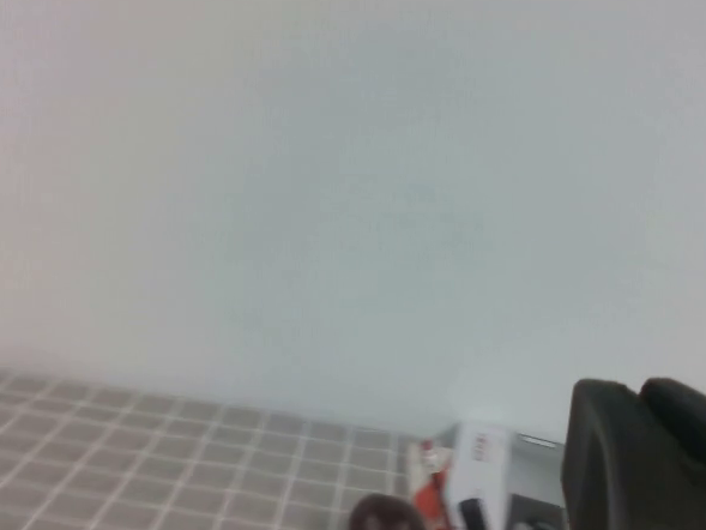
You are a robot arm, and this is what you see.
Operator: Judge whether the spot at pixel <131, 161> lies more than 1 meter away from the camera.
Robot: no
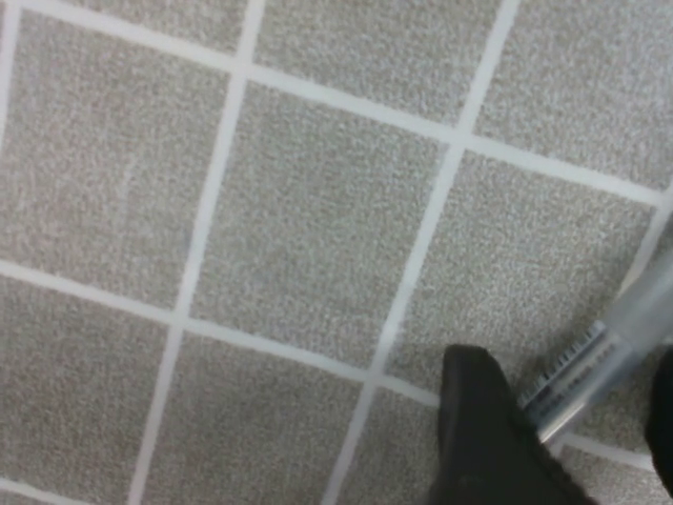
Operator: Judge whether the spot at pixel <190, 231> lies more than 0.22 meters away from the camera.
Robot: no
